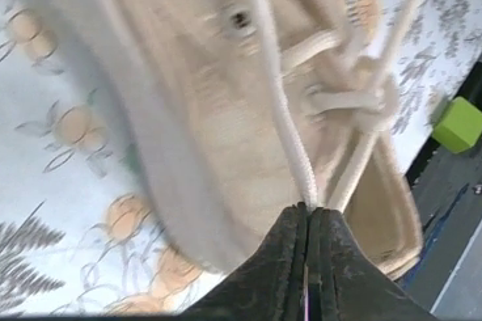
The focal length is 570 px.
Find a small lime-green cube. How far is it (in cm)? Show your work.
Position in the image: (461, 125)
Endpoints: (446, 148), (473, 106)
Size in pixels = sqrt((473 - 446)^2 + (148 - 106)^2) = 50 px
True size ≈ 3.4 cm
Depth = focal length * true size / size in pixels = 570 * 3.4 / 50 = 38.8 cm
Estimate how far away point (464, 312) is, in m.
0.515
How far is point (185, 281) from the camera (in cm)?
25.2
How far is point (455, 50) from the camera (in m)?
0.377
